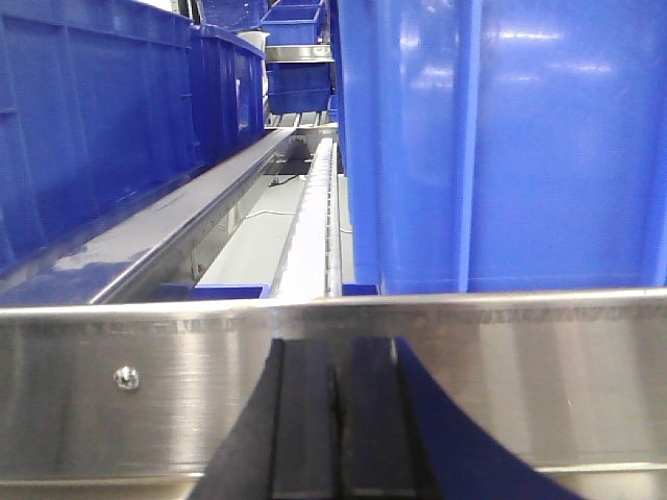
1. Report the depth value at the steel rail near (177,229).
Approximately 34.4 cm.
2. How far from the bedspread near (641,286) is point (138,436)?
I can't tell, because I don't see any bedspread.
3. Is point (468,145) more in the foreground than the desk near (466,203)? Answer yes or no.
No desk in view, so I can't say.
